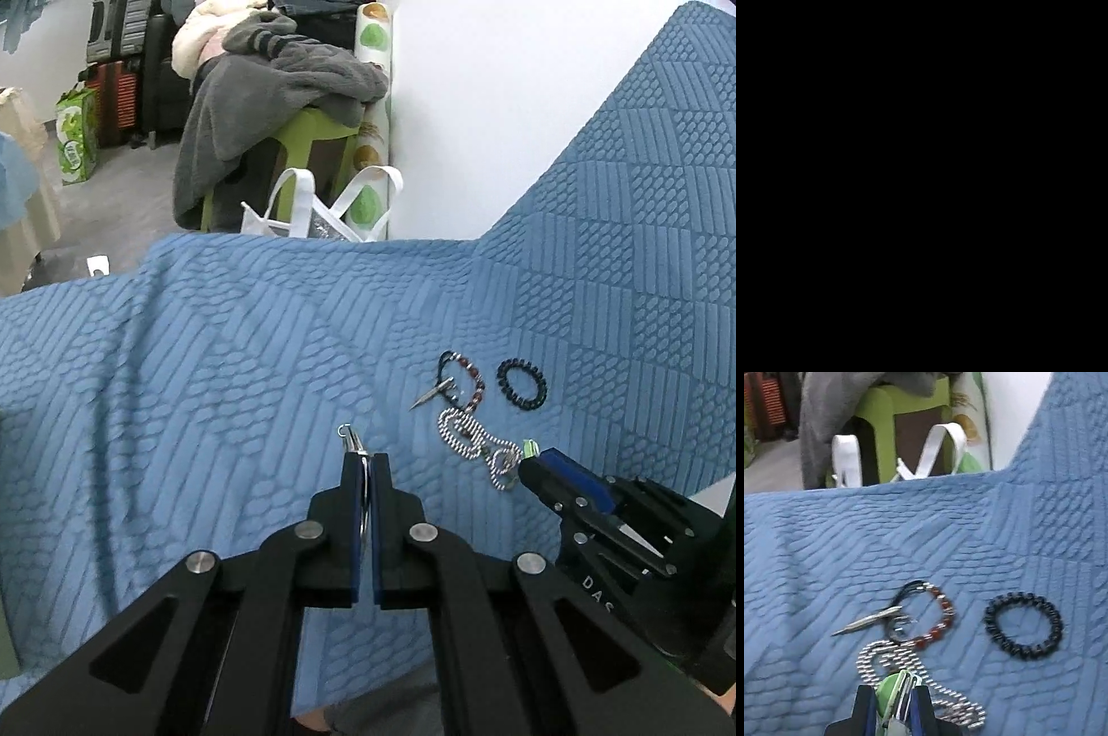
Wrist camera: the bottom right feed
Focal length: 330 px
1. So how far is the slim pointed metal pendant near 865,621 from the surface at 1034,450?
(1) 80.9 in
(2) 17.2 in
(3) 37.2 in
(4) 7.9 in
4
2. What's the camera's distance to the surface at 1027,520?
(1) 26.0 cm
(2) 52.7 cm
1
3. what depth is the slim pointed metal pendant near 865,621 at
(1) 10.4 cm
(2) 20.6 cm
2
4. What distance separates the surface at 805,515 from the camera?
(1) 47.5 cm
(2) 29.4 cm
2
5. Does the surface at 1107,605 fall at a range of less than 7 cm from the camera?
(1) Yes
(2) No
2
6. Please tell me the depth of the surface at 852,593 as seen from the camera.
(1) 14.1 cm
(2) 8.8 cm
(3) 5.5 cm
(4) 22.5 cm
4
